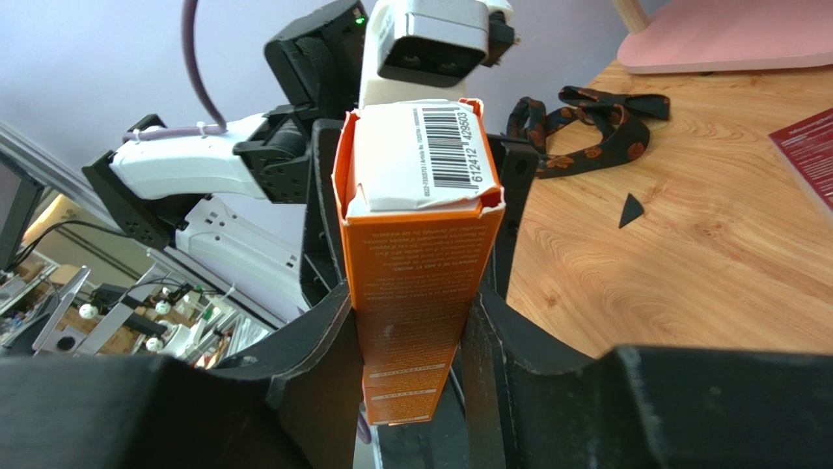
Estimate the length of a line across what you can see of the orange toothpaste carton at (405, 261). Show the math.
Real size ~ 3.4 cm
Endpoints: (347, 270), (491, 249)
Size in the image = sqrt((491 - 347)**2 + (270 - 249)**2) = 146 px
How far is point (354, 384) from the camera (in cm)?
11.8
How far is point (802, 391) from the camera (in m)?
0.03
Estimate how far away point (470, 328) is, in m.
0.10
